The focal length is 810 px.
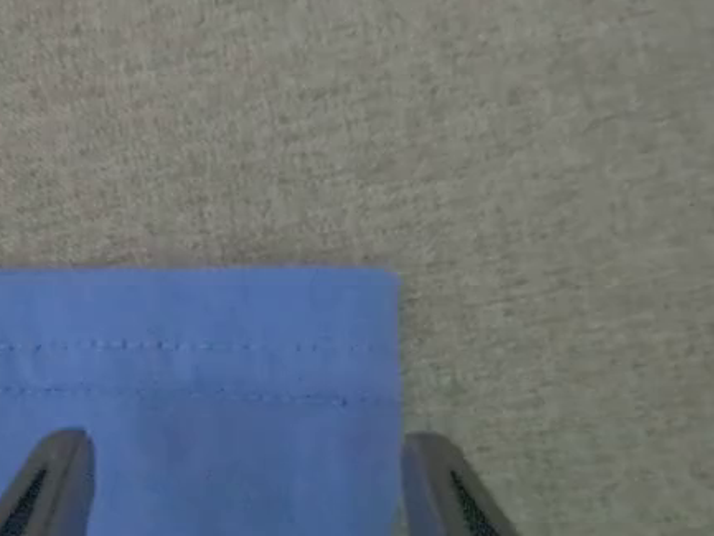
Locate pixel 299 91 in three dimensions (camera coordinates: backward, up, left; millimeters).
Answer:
(-146, 31, 10)

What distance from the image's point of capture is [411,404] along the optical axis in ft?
0.424

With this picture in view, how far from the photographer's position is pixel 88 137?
0.469 ft

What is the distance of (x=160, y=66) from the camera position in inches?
5.80

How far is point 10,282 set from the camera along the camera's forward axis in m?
0.132

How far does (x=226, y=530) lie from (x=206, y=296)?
0.037m

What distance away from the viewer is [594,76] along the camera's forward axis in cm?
14.7

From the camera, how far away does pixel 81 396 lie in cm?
12.7

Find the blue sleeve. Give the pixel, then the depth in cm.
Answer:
[185,418], 12.5 cm

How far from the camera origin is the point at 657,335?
0.134m

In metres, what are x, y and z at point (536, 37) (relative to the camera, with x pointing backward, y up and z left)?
(-0.149, 0.039, -0.030)

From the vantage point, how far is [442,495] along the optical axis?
0.096 metres

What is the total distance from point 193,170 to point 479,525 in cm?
7.9
